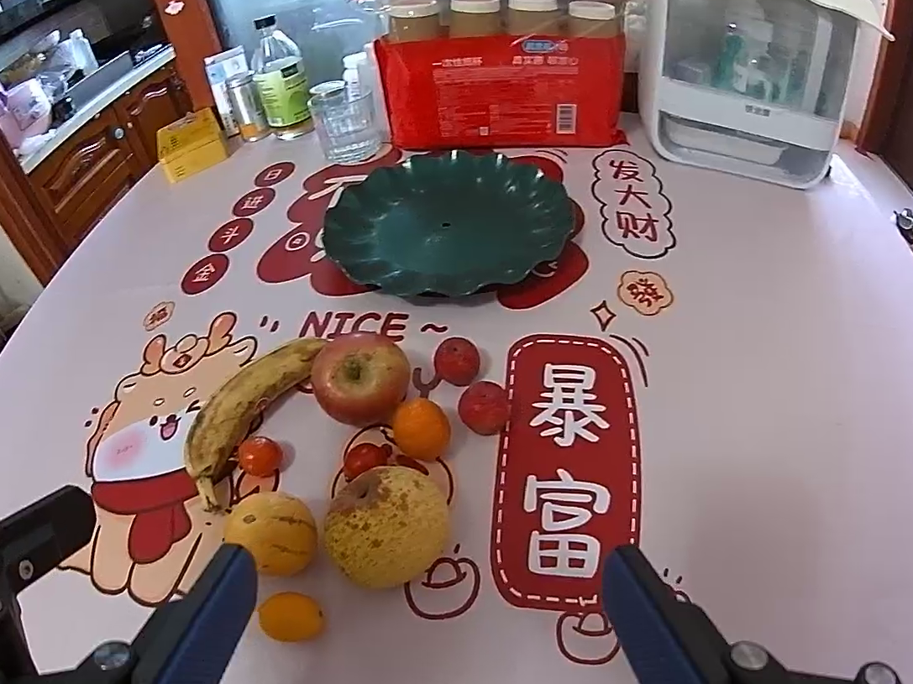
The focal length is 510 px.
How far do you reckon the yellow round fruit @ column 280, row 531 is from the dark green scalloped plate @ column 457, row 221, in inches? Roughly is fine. approx 13 inches
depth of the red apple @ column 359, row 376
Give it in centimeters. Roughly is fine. I'd say 32 centimeters.
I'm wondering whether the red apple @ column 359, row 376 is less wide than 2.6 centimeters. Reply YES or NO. NO
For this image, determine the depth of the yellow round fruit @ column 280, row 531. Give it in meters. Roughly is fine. 0.26 meters, roughly.
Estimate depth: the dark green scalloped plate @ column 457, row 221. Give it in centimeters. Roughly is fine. I'd estimate 46 centimeters.
